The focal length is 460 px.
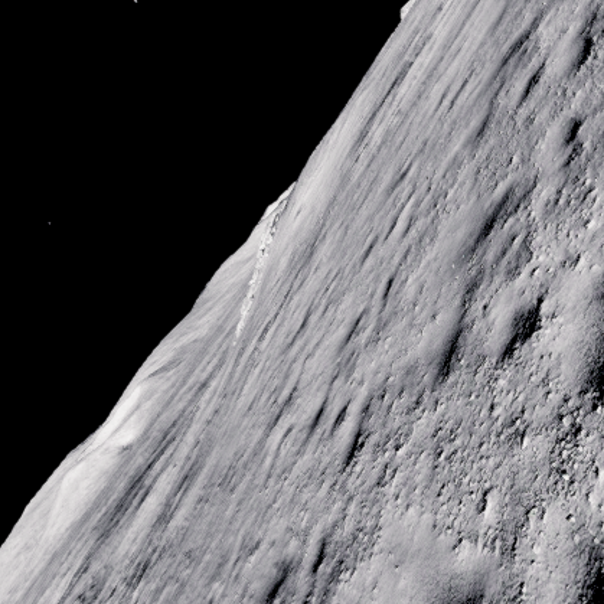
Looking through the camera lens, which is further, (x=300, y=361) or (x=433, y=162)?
(x=300, y=361)

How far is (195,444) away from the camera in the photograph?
28.6 m

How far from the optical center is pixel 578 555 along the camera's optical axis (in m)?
2.85

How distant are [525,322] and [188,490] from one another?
20.4 meters

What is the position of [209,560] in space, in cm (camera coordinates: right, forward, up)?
(-212, 1184, -596)

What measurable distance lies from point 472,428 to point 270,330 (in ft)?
53.4

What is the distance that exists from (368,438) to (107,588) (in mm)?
34651

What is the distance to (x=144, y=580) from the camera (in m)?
21.1

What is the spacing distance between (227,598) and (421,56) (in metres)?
18.1

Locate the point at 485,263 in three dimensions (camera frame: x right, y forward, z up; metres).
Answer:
(2.15, 5.29, 0.47)

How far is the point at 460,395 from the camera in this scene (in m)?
4.67

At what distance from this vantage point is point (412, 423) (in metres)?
5.36

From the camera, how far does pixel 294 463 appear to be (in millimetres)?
8895

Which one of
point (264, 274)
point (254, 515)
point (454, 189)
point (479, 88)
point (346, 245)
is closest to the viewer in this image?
point (454, 189)

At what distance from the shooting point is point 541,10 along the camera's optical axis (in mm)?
7070

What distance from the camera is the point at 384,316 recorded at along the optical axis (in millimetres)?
7796

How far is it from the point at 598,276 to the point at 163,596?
16156 mm

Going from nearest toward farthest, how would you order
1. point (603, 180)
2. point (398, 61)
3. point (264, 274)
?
point (603, 180), point (398, 61), point (264, 274)

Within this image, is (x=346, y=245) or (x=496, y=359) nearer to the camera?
(x=496, y=359)

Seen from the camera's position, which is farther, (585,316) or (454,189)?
(454,189)

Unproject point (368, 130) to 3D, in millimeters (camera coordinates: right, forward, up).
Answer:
(3110, 20408, 7997)

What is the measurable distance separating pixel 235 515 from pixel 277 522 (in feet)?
11.2

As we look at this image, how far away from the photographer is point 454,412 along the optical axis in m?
4.65
